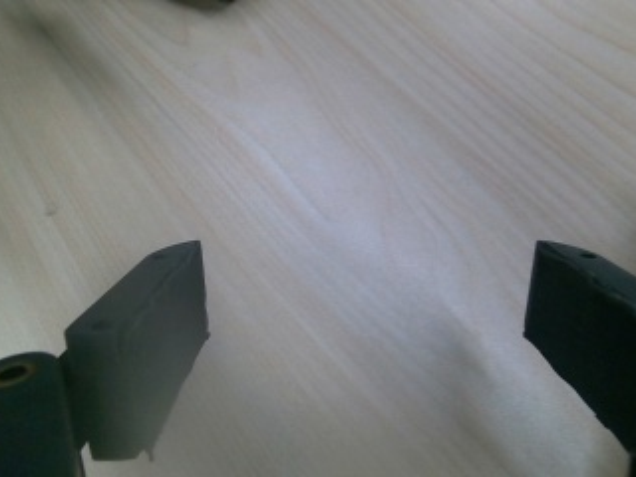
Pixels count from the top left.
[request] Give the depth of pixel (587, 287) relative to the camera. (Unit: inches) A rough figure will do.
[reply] I'd say 3 in.
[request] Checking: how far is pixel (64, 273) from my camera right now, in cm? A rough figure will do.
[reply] 16 cm or so.
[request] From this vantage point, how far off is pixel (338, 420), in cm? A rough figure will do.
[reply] Roughly 13 cm.
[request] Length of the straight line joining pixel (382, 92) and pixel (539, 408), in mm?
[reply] I'd say 129 mm.
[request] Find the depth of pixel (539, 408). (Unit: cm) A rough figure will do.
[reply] It's roughly 13 cm from the lens.
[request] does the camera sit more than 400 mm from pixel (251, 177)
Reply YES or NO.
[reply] NO.
